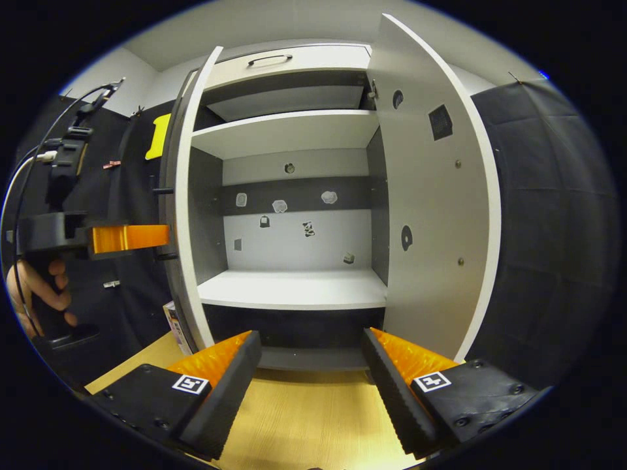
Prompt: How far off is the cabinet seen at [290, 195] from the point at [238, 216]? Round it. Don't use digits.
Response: Eight inches

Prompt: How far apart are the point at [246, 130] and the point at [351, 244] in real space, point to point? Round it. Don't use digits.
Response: Twenty inches

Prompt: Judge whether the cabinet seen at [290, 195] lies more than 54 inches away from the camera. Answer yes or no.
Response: No

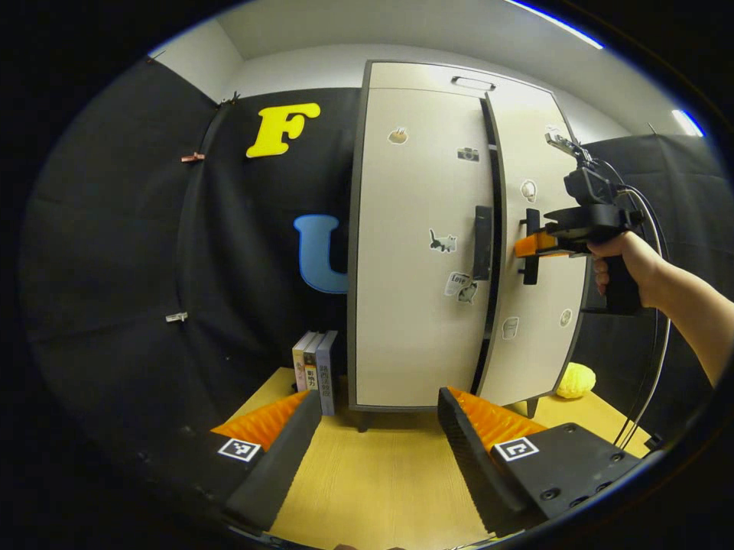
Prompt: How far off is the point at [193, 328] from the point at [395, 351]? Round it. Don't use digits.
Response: Thirty-four inches

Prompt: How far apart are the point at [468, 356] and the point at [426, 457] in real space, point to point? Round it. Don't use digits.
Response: Twelve inches

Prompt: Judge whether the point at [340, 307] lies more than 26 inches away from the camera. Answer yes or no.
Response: Yes

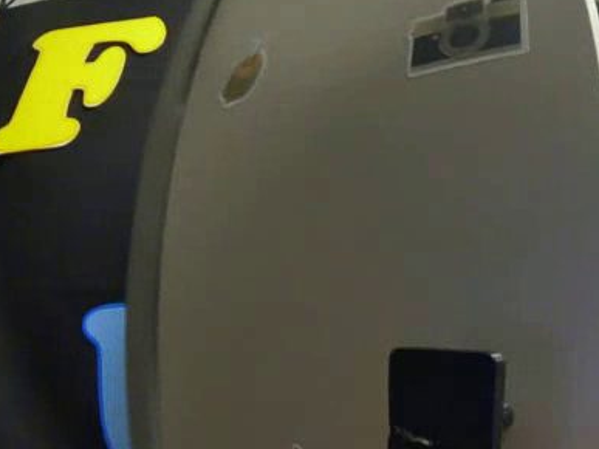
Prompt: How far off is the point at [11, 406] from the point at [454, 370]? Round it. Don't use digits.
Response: Thirty inches

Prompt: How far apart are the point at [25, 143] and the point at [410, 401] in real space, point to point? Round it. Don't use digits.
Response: Thirty-four inches

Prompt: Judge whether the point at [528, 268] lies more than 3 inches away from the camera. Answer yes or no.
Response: Yes

